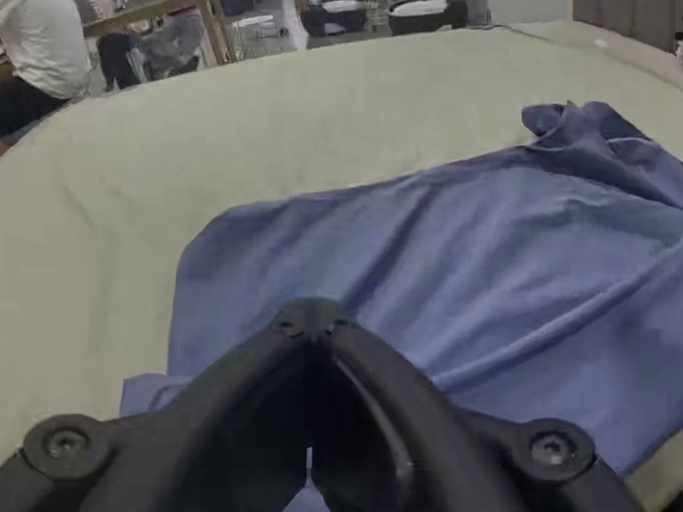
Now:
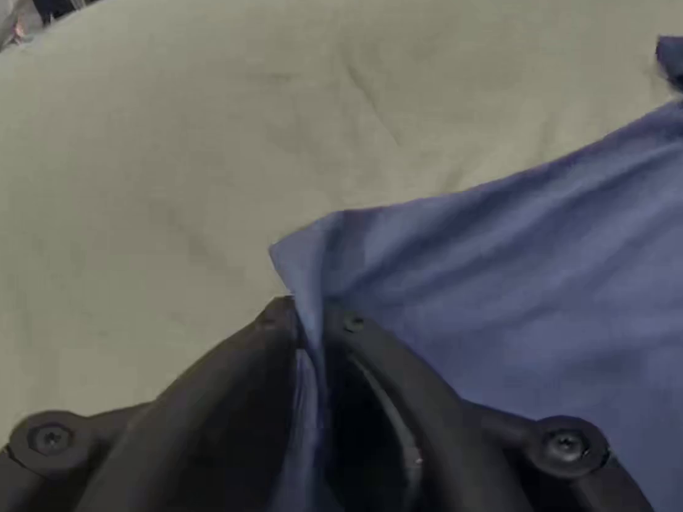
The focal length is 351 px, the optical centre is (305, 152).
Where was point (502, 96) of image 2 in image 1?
[392, 151]
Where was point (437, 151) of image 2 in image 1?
[340, 173]
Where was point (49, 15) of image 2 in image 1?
[113, 81]
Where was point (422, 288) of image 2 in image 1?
[305, 215]
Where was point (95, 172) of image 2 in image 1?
[163, 174]
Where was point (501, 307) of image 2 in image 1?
[341, 229]
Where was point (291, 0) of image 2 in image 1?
[297, 96]
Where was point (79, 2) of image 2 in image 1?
[141, 74]
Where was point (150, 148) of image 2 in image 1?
[197, 166]
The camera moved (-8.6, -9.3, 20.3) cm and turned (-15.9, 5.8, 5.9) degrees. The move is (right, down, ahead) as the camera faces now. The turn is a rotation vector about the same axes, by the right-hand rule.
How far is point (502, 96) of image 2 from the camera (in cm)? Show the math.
Same point in image 1: (392, 151)
Lens distortion: too large to triangulate
Depth by eye ≈ 23.3 cm
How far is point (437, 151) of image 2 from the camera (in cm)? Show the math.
Same point in image 1: (340, 173)
Lens distortion: small
Without the rotation = (340, 173) rotated by (15.9, -5.8, -5.9) degrees = (301, 73)
Shift in x = 301 - 437 = -136 px
Pixels from centre = 301 - 305 = -4 px
Depth = (focal length × move right - pixels from centre × move ahead) / shift = (351 × (-8.6) - (-4) × 20.3) / (-136) = (-3018.6 - (-81.2)) / (-136) = -2937.4 / (-136) = 21.6 cm
